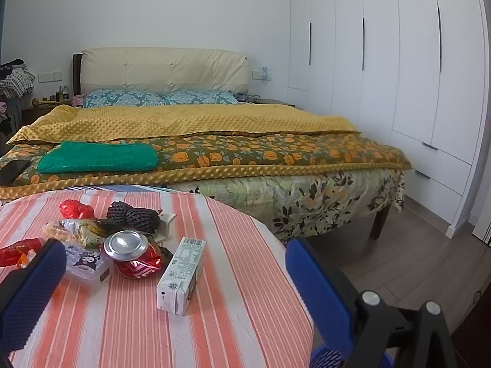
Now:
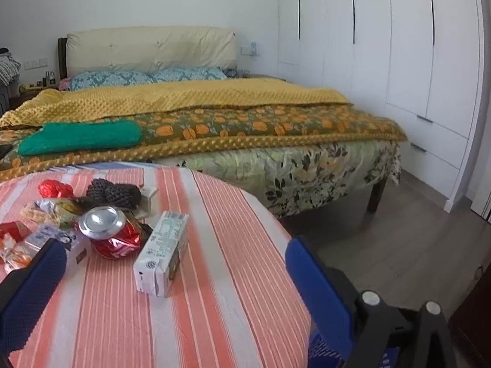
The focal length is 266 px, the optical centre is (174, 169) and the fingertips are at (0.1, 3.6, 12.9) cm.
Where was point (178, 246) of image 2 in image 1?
[196, 270]
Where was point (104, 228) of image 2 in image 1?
[129, 251]
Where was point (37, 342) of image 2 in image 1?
[63, 352]
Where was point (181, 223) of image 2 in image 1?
[199, 249]
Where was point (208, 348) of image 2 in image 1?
[221, 360]
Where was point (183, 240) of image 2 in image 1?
[200, 264]
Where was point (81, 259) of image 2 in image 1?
[104, 277]
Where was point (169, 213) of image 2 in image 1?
[188, 239]
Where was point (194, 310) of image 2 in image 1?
[209, 327]
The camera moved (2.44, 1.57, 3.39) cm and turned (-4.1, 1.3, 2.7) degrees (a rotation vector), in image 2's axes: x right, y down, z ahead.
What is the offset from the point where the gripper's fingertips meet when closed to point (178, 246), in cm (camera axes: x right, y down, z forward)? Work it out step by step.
In image 1: (196, 270)
Lens distortion: too large to triangulate
Estimated depth ~ 33.3 cm
Right of the camera ~ 0.5 cm
Down from the camera ~ 10.0 cm
From the fingertips = (right, down, depth) - fingertips = (0.5, 10.0, 33.3) - (0.1, 3.6, 12.9) = (0.4, 6.4, 20.4) cm
Between the fingers? no
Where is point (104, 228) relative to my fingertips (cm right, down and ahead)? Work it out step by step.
In image 1: (129, 251)
Lens distortion: too large to triangulate
Estimated depth ~ 33.6 cm
Right of the camera ~ -9.3 cm
Down from the camera ~ 7.8 cm
From the fingertips = (right, down, depth) - fingertips = (-9.3, 7.8, 33.6) - (0.1, 3.6, 12.9) = (-9.4, 4.2, 20.7) cm
Between the fingers? no
